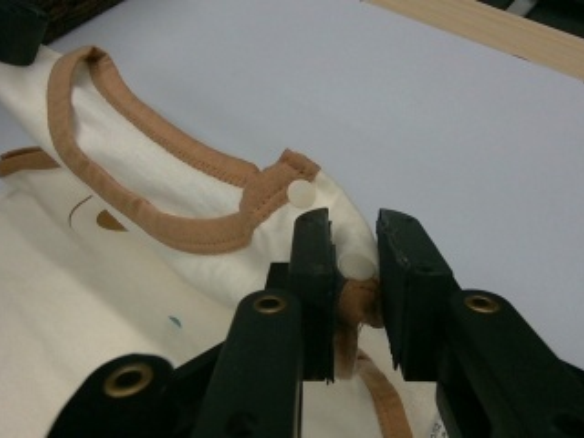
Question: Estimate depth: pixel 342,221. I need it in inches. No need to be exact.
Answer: Around 4 in

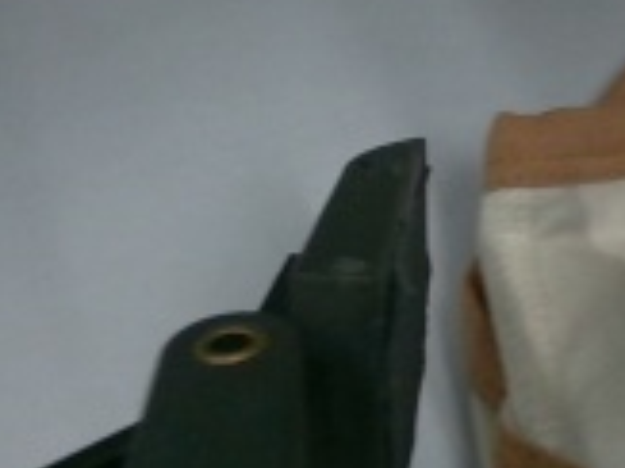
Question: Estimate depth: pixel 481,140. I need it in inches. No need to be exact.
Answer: Around 5 in

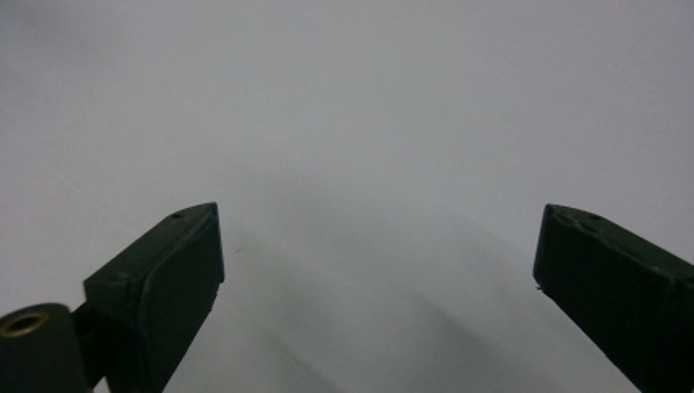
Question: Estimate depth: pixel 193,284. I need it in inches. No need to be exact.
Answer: Around 3 in

